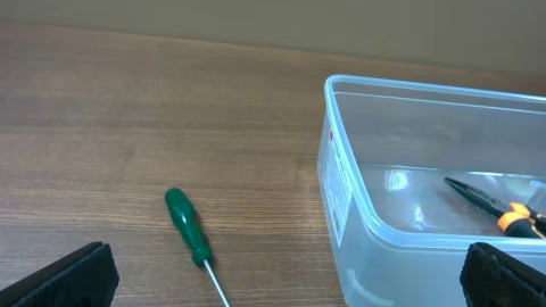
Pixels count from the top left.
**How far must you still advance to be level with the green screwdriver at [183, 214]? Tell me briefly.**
About 158 mm along the axis.

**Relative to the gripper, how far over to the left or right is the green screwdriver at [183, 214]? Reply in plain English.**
85 mm left to line up with the green screwdriver at [183, 214].

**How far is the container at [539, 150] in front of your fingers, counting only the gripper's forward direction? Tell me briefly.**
282 mm in the pointing direction.

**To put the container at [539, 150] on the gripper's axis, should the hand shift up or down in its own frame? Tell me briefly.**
Shift down.

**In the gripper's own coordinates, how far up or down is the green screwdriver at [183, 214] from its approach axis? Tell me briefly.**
Move the gripper 112 mm down.

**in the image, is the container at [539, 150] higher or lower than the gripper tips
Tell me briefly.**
The container at [539, 150] is higher in the image.

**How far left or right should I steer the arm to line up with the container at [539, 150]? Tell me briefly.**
Roughly 271 mm right for the container at [539, 150].

